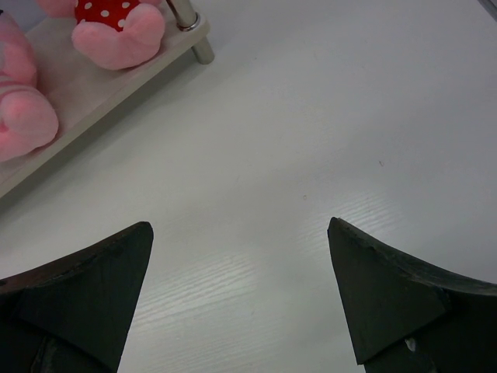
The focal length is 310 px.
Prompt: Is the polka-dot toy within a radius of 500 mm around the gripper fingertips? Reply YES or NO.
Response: YES

